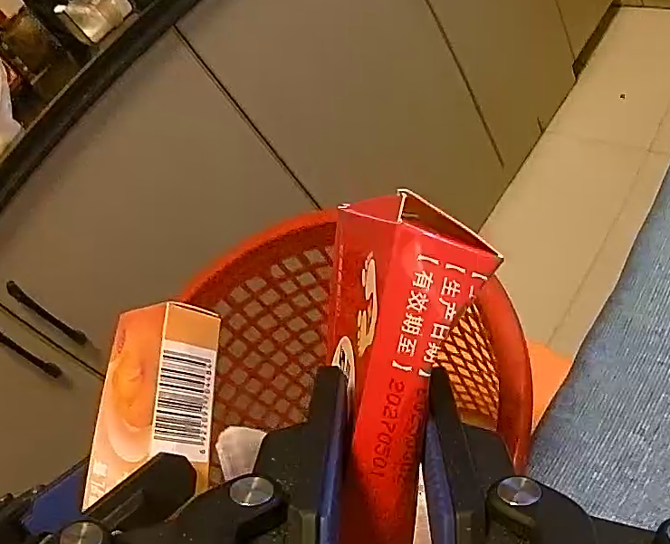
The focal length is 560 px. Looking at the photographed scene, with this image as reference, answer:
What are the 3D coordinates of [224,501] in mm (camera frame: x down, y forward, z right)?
(34, 75, -16)

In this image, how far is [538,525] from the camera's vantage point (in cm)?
6.7

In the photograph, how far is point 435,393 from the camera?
10.5cm

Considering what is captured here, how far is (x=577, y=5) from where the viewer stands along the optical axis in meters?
1.177

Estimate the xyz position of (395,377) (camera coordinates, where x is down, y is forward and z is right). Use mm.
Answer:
(19, 98, 11)

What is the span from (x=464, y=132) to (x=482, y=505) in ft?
3.346

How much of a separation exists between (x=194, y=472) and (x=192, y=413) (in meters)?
0.021

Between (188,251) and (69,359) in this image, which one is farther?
(188,251)

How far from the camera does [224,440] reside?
300 mm

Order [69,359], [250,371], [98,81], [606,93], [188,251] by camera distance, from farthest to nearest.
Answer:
[606,93], [188,251], [69,359], [98,81], [250,371]

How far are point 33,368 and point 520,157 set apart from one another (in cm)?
104.9

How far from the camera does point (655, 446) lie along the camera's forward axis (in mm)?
134

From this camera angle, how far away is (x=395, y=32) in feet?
2.739

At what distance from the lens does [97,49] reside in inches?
22.83

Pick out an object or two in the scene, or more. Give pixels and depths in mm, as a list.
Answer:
- red flattened plaster box (385, 411): 99 mm
- red basket (276, 302): 299 mm

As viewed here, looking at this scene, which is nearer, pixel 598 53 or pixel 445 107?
pixel 445 107

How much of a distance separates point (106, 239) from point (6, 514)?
0.500 m

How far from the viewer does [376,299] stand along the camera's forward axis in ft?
0.334
